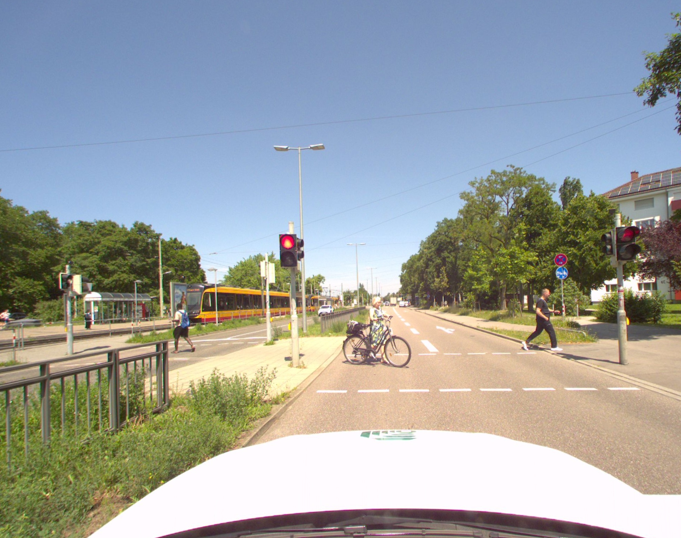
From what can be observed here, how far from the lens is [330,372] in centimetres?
737

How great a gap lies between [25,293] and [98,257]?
23.2 m

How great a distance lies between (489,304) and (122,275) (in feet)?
173

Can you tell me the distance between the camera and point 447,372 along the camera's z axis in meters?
6.82

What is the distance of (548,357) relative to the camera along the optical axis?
26.6ft

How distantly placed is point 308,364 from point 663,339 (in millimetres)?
10776

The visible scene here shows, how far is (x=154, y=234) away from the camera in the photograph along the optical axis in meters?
60.6

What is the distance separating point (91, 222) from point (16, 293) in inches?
788

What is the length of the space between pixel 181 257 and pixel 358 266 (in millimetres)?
41756

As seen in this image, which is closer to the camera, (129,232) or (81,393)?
(81,393)

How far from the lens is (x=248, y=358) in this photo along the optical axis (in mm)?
9384

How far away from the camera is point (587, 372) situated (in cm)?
629

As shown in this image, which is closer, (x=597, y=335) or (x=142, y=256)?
(x=597, y=335)

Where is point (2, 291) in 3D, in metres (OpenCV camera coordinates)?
(-58.03, 4.27, 67.79)

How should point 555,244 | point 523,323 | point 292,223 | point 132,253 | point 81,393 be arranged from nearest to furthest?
1. point 81,393
2. point 292,223
3. point 523,323
4. point 555,244
5. point 132,253

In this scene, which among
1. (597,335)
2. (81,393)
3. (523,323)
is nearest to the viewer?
(81,393)

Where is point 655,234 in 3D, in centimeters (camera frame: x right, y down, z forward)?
(2814, -317, 2763)

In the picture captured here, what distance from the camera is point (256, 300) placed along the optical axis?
39.1 meters

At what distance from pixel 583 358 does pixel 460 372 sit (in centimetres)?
355

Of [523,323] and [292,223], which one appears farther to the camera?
[523,323]

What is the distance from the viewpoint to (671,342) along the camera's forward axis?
8666 millimetres

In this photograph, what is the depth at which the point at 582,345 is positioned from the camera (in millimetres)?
9258

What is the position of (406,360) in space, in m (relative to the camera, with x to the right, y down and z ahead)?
(1.55, 2.10, 7.66)
